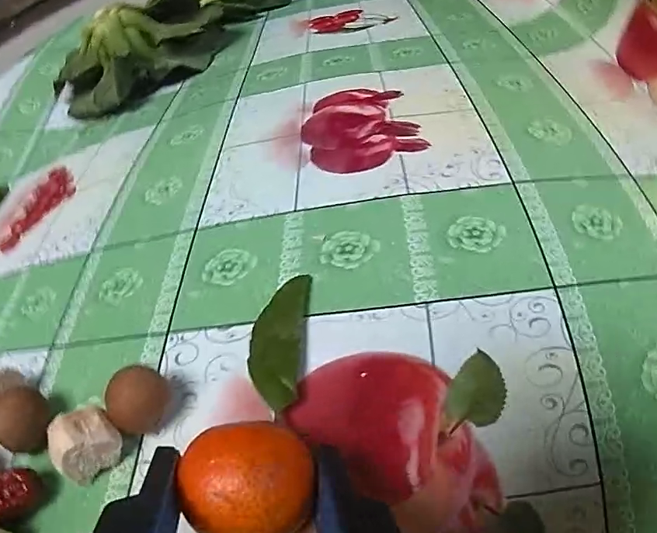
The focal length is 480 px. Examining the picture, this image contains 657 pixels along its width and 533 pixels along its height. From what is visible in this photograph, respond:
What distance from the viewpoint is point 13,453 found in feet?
0.475

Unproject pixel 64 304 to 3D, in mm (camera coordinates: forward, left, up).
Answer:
(197, 121, -15)

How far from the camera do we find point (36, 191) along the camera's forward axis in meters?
0.296

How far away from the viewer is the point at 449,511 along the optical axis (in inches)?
4.28

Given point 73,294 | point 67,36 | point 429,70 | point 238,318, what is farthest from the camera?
point 67,36

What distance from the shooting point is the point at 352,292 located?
16.7cm

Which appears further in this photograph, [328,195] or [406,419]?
[328,195]

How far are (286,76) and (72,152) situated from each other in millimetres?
173

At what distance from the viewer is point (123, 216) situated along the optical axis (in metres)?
0.234

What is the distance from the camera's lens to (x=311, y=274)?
17.7 centimetres

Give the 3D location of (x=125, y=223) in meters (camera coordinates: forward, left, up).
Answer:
(0.230, 0.103, 0.025)

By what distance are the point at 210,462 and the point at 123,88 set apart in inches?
13.19

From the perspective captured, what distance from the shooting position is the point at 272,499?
0.096m

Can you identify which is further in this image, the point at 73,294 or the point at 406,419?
the point at 73,294

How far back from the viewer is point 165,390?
5.49 inches

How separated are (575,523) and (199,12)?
0.465m

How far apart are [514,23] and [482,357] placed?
0.294m

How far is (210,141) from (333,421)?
19.3 cm

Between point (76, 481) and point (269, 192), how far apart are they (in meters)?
0.148

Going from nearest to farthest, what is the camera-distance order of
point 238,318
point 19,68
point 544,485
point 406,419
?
point 544,485, point 406,419, point 238,318, point 19,68

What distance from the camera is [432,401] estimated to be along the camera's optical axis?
132 mm

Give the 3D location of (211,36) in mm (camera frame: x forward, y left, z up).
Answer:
(393, 96, 214)

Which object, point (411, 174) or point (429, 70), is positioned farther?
point (429, 70)
